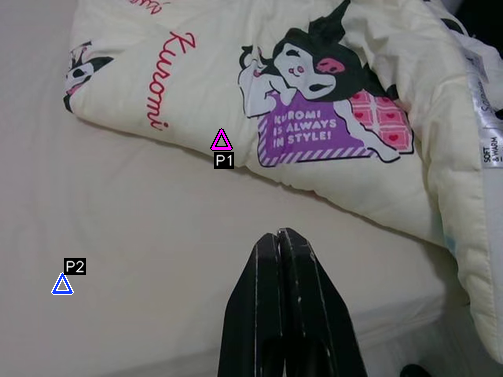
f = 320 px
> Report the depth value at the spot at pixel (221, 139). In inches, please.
16.0 in
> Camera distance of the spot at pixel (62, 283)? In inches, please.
15.5 in
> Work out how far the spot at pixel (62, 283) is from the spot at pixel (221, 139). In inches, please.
10.4 in
